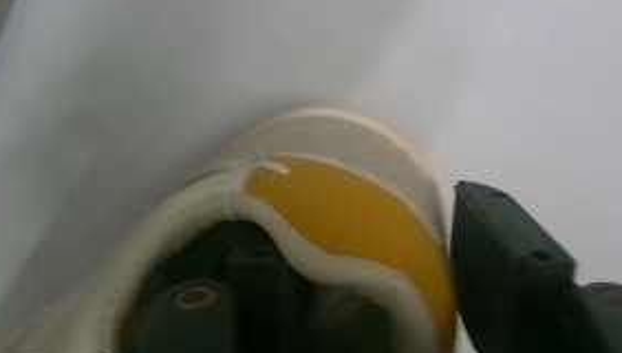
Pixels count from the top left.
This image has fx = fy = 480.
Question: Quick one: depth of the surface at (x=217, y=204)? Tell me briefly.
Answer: About 3.5 inches from the camera.

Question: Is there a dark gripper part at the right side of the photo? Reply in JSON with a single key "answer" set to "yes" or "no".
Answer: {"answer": "yes"}

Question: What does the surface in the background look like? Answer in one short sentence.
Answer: It is a plain, pale grey or white surface.

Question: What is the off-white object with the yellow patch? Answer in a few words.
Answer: A shoe

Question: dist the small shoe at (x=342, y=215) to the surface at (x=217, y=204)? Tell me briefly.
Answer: Approximately 0.9 inches.

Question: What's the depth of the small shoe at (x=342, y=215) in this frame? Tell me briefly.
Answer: About 3.3 inches.

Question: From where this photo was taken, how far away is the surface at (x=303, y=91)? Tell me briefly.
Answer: The depth is 5.0 inches.

